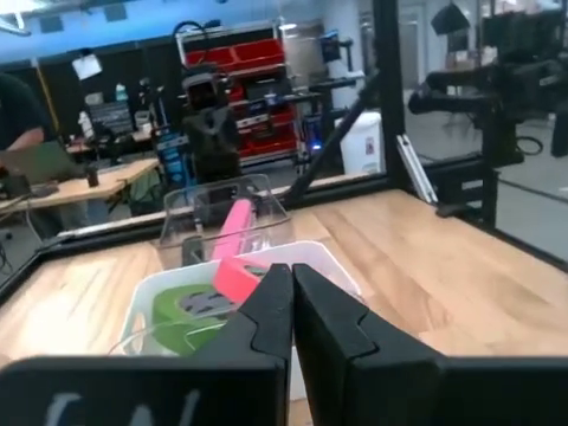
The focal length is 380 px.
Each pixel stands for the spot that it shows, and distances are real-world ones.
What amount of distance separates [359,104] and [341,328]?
72.9cm

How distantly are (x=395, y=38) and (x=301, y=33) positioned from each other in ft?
14.075

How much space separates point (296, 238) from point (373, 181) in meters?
0.272

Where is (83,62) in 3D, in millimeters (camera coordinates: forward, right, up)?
(4125, -2239, 1685)

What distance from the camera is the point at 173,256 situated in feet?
1.696

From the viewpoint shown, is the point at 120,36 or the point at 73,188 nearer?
the point at 73,188

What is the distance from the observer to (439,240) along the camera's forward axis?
1.835ft

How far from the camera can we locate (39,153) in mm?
2095

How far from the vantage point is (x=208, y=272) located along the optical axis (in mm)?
399

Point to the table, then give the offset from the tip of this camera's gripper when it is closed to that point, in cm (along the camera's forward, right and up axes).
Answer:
(96, 186), offset (181.1, -97.5, 15.8)

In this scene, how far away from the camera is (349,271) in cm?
51.1

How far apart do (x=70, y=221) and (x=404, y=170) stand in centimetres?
228.7

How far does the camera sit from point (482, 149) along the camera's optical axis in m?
0.865

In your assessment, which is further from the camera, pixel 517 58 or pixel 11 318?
pixel 517 58

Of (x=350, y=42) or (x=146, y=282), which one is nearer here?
(x=146, y=282)

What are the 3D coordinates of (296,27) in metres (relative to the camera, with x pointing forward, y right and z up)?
(4.586, 0.142, 2.204)

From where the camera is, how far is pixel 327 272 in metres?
0.387

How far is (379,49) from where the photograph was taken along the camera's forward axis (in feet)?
2.390
